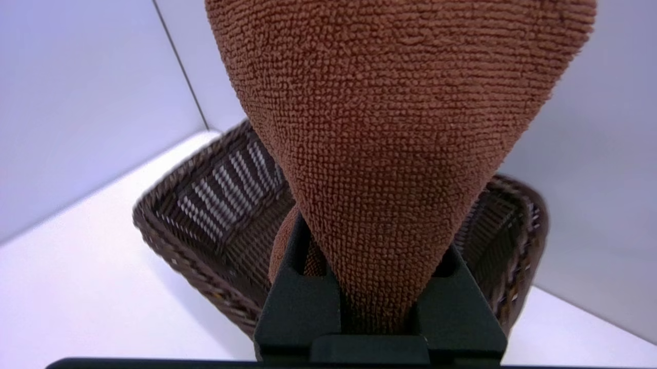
d_depth(pixel (x=58, y=184), pixel (x=486, y=354)) = 15.0 inches
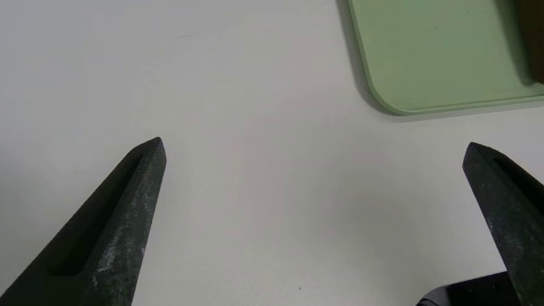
d_depth(pixel (x=380, y=10), pixel (x=54, y=274)) = 11.7 inches
